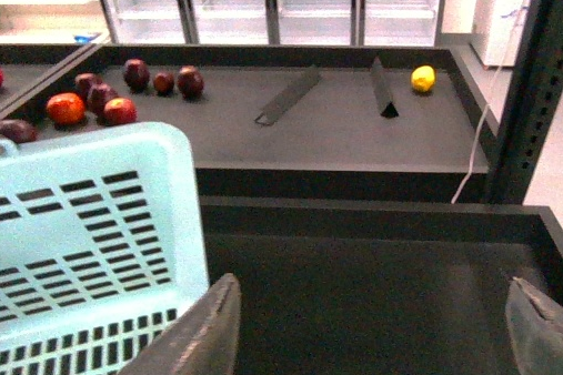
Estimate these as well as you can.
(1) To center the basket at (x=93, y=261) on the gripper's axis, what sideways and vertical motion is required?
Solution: You'd move 21.8 cm left and 17.0 cm down.
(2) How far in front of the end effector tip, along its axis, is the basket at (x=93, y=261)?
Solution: 22.2 cm ahead.
